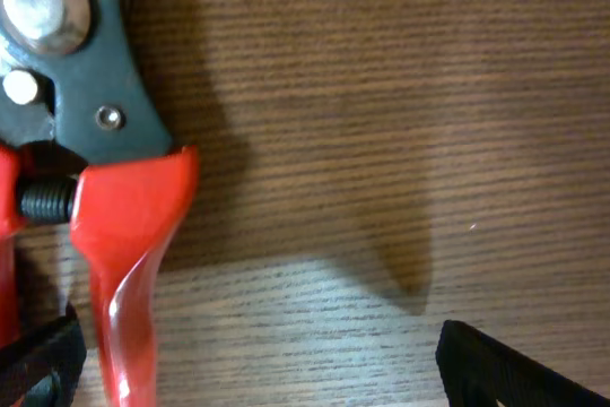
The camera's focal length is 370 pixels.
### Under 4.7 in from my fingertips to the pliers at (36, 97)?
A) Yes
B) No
A

